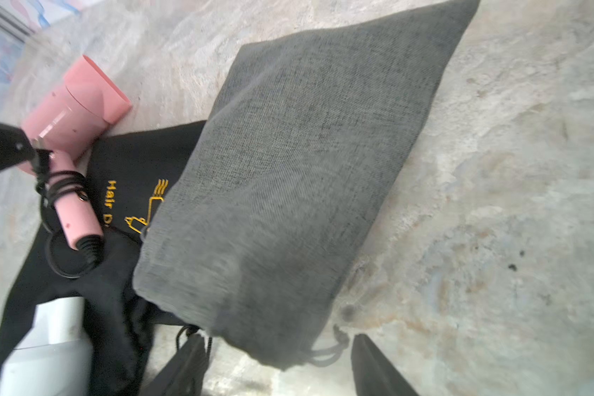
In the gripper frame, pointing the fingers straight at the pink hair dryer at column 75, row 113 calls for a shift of 27.6 cm left and 5.7 cm up.
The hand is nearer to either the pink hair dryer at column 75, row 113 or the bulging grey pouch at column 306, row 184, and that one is the bulging grey pouch.
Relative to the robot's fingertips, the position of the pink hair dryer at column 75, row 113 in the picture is higher.
